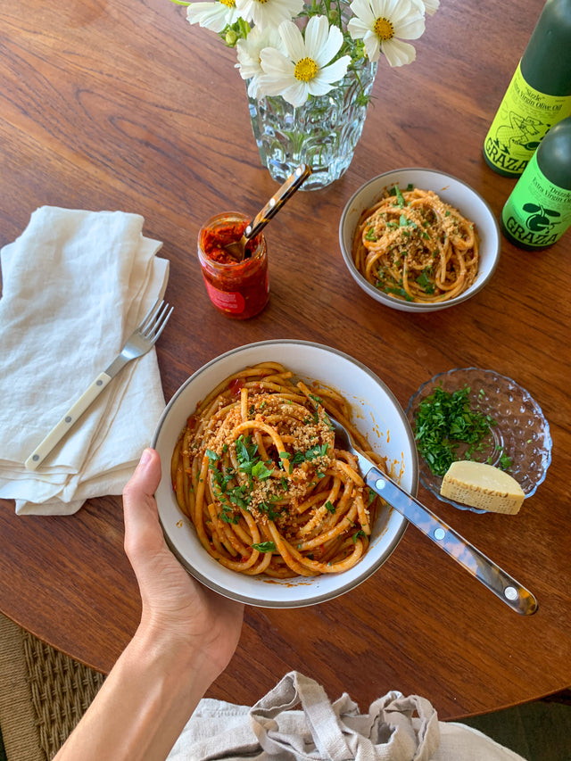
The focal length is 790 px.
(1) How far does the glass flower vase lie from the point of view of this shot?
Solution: roughly 63.9cm
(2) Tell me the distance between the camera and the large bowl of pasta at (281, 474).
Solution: roughly 56.4cm
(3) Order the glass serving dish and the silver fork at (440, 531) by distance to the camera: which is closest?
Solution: the silver fork
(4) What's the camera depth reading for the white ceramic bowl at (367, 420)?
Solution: roughly 59.3cm
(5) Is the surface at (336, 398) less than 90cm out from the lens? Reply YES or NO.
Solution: YES
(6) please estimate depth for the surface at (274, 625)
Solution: roughly 57.6cm
